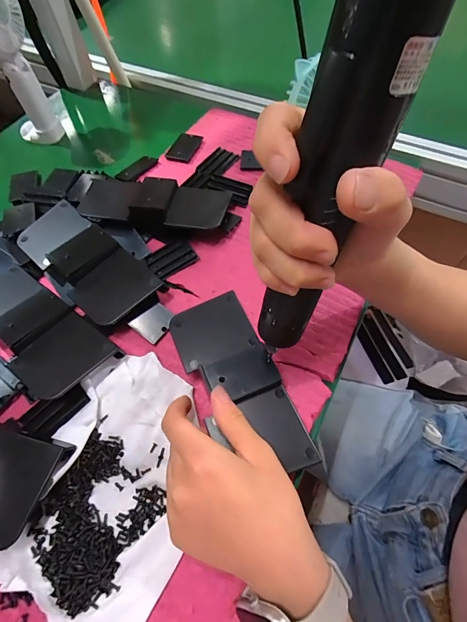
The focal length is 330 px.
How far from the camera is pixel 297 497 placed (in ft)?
0.703

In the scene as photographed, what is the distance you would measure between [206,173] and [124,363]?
27.3cm

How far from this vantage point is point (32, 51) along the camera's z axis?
1.725 ft

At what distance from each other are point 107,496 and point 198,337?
0.144m

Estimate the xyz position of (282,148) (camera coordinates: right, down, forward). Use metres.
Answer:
(0.020, -0.066, 0.135)

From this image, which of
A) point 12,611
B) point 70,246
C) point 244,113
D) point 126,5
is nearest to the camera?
point 12,611

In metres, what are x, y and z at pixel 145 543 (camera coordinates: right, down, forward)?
(-0.063, 0.167, 0.239)

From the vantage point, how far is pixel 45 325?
298 mm

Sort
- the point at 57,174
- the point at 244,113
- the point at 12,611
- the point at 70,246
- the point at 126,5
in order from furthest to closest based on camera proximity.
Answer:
the point at 126,5 > the point at 244,113 > the point at 57,174 > the point at 70,246 > the point at 12,611

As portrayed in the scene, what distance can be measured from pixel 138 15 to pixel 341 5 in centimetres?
134.4

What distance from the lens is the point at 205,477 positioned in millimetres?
200

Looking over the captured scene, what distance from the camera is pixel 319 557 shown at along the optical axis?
0.663ft

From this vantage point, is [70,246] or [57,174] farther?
[57,174]

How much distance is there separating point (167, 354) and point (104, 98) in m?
0.526

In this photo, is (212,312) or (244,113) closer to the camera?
(212,312)

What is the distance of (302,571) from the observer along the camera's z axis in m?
0.189

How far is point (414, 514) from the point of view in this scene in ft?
1.152

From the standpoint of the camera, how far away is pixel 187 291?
0.350 metres

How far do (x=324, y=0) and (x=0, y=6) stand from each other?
0.826 m

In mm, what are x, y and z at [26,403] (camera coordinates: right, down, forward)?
(-184, 82, 295)

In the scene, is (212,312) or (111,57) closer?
(212,312)

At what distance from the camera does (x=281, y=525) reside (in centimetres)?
19.7

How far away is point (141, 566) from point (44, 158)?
0.512m
